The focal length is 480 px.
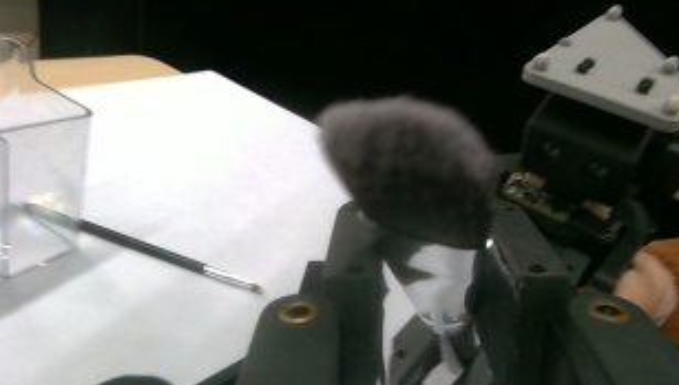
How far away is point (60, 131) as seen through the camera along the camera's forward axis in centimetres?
23.2

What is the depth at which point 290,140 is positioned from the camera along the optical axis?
0.512m

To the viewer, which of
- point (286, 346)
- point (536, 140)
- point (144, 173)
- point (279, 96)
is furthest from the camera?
point (279, 96)

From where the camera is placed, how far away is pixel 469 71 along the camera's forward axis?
36.15 inches

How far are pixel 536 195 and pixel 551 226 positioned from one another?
0.015m

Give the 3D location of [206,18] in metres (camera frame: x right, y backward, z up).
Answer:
(-0.301, -1.131, 0.397)

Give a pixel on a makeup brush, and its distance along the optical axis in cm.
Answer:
(412, 173), 7.2 cm

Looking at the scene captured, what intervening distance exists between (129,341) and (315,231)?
16.7 cm

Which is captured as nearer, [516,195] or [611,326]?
[611,326]

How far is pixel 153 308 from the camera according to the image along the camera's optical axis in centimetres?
26.3

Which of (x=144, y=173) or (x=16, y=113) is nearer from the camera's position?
(x=16, y=113)

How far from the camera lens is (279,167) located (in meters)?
0.451

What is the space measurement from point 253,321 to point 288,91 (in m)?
0.864

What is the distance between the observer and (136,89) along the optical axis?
1.613 feet

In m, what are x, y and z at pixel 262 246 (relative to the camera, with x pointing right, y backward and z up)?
(-0.053, -0.340, -0.038)

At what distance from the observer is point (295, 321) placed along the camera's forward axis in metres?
0.069

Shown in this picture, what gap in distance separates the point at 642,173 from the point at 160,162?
33.6 centimetres

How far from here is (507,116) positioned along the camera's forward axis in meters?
0.914
